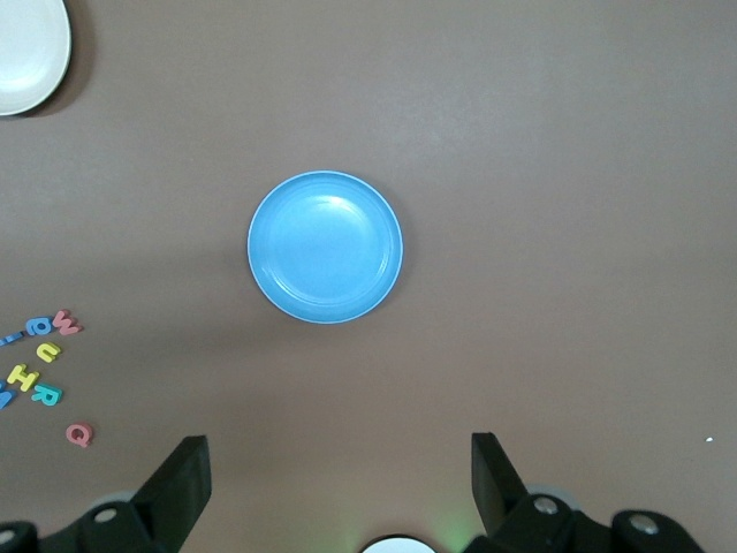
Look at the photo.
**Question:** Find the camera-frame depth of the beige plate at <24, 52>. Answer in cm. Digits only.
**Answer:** 52.7

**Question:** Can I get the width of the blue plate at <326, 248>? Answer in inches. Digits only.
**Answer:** 7.8

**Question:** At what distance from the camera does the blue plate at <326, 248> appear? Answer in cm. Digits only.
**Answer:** 58.8

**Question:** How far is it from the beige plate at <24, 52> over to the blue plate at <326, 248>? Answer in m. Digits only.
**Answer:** 0.426

